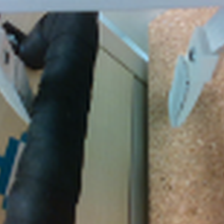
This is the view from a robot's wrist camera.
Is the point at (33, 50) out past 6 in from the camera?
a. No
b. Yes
b
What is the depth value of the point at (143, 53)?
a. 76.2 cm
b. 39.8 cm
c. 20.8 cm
b
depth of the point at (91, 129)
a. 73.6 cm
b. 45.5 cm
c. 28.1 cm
c
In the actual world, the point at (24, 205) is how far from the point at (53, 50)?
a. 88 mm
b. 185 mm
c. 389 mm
a
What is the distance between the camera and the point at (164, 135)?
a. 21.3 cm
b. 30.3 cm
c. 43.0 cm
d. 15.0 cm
b
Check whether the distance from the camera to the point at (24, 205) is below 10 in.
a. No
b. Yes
b
